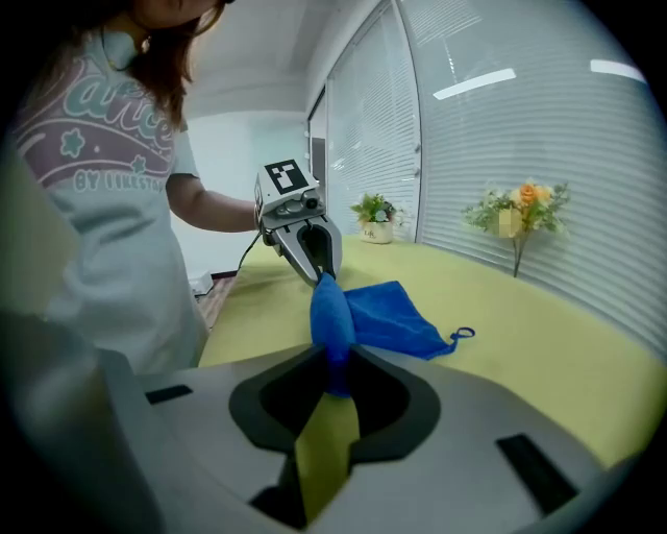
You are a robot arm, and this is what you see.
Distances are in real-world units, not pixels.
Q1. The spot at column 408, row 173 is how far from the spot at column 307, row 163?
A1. Going straight from the spot at column 307, row 163 to the spot at column 408, row 173 covers 2.038 meters.

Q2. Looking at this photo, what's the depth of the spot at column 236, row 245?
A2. Measured from the camera, the spot at column 236, row 245 is 2.078 meters away.

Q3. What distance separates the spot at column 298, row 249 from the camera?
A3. The distance from the camera to the spot at column 298, row 249 is 0.218 meters.

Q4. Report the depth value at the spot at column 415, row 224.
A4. The scene depth at the spot at column 415, row 224 is 0.575 meters.

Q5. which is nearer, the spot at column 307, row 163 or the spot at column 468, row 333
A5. From the camera's viewpoint, the closer of the spot at column 307, row 163 and the spot at column 468, row 333 is the spot at column 468, row 333.

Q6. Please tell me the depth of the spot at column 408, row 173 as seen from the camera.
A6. The camera sees the spot at column 408, row 173 at a depth of 0.561 meters.

